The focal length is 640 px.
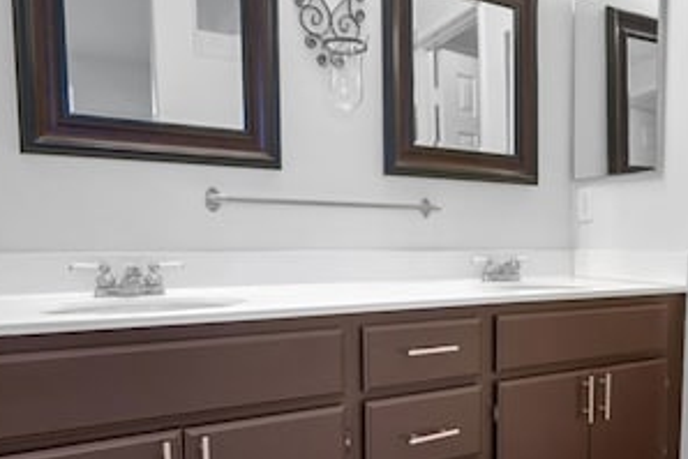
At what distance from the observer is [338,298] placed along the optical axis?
5.33 feet

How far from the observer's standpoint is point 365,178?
6.79 ft

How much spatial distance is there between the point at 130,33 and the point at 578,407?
1561mm

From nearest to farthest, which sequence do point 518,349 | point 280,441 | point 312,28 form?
point 280,441 < point 518,349 < point 312,28

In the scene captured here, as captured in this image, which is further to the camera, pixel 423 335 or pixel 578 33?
pixel 578 33

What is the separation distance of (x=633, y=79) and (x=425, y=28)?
0.72 m

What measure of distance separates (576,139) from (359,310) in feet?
4.26

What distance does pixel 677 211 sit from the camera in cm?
191

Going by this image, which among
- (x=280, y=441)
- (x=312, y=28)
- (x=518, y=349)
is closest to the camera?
(x=280, y=441)

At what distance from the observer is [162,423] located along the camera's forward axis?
4.39 ft

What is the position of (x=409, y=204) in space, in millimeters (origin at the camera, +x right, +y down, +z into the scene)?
(229, -78, 2119)

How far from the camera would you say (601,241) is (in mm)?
2215

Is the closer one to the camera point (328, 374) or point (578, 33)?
point (328, 374)

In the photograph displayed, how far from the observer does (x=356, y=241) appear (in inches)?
80.5

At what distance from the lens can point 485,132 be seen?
7.21 feet

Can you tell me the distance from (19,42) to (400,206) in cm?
104

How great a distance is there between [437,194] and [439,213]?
0.06 m

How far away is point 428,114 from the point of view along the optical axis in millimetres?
2119

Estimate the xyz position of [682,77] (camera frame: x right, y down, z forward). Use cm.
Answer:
(107, -49, 191)

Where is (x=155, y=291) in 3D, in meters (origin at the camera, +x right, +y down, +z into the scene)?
(-0.45, 0.17, 1.74)

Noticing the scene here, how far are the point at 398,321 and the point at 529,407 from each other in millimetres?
492

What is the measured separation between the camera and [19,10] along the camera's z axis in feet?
5.71
